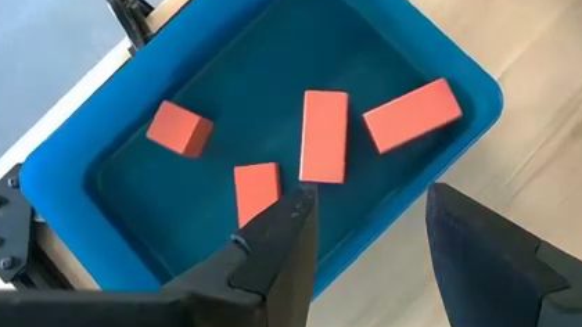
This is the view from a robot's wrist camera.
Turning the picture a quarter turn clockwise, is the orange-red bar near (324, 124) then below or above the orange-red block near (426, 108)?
above
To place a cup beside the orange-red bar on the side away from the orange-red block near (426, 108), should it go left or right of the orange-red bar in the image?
left
